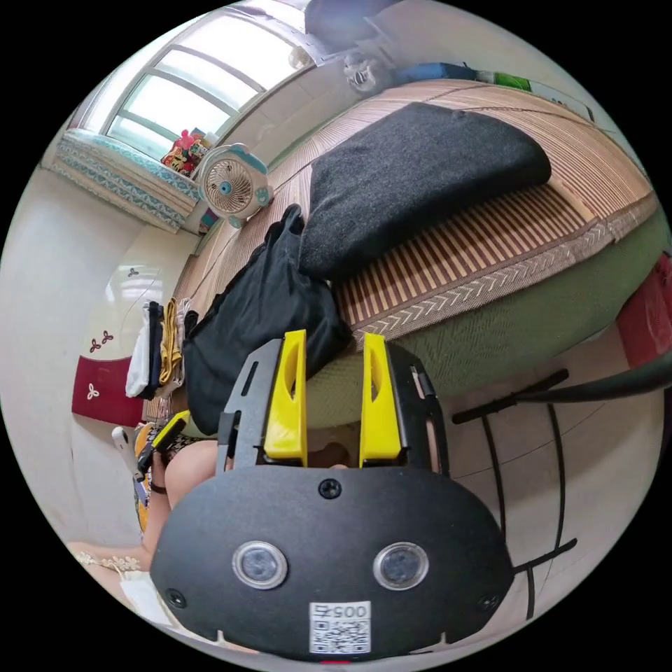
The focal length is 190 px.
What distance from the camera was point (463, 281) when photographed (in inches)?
6.86

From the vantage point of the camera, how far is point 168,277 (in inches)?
50.52

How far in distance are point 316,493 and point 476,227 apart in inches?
10.86

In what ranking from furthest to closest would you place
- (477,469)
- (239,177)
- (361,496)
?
(239,177)
(477,469)
(361,496)

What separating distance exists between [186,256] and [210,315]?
5.221 feet

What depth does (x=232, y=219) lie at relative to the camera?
2.289ft

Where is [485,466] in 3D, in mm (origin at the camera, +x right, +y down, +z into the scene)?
(496, 432, 459)

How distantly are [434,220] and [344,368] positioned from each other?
0.208 metres

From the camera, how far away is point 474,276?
16.7 cm

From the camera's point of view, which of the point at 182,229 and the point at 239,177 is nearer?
the point at 239,177

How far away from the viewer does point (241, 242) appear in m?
0.663

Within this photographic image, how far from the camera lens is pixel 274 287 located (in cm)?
36.7

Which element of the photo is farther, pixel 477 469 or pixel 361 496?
pixel 477 469

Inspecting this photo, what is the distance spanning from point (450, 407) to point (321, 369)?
0.584 metres

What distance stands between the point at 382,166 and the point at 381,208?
130mm

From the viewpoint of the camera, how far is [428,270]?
0.201 metres

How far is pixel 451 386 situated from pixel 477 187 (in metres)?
0.236

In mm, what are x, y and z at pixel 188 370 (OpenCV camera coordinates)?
(-505, 109, 539)

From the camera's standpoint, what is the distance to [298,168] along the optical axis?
63.5 cm

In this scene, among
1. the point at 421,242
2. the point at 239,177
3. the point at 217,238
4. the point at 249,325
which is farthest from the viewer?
the point at 217,238

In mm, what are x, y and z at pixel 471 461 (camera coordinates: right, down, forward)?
(455, 421, 495)

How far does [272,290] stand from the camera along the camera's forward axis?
1.207 ft
